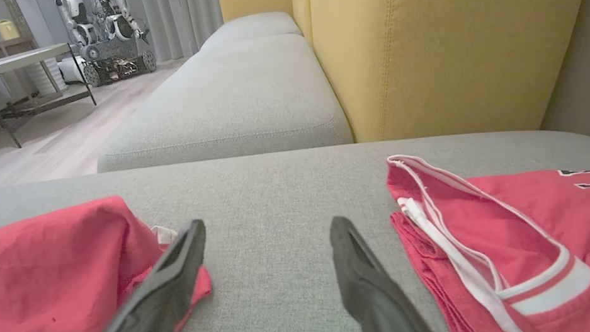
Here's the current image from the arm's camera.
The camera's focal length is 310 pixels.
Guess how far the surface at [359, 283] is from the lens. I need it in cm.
8.1 cm.
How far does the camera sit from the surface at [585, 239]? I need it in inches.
Roughly 8.5 in from the viewpoint.
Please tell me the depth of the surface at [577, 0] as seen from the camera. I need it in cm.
Its depth is about 49.1 cm.
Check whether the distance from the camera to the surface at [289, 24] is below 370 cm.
yes
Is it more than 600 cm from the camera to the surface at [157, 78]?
no
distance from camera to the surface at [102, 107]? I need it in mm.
About 2280 mm.
